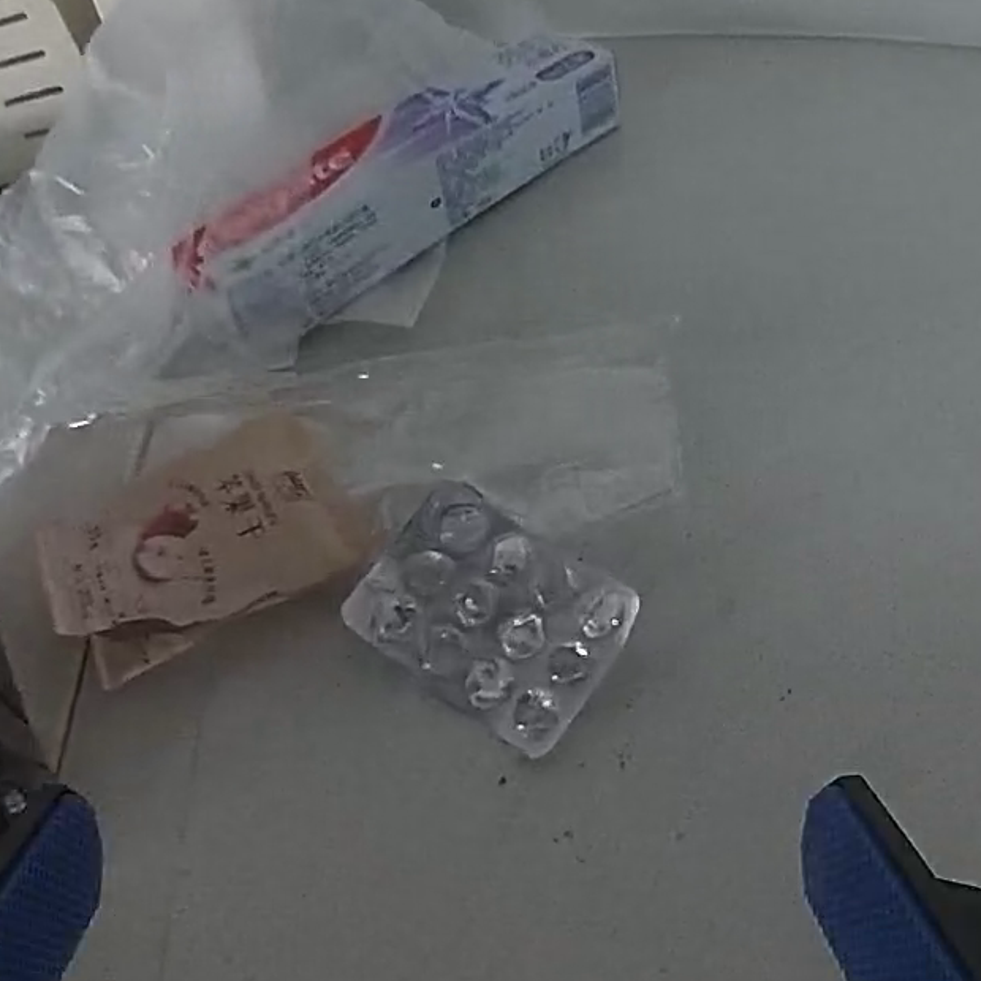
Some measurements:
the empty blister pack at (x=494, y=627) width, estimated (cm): 8.0
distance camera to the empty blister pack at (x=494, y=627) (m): 0.295
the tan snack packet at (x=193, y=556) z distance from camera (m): 0.301
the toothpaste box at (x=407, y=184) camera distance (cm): 36.0
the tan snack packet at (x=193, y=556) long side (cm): 10.6
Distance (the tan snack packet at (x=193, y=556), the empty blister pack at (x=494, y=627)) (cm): 9.7
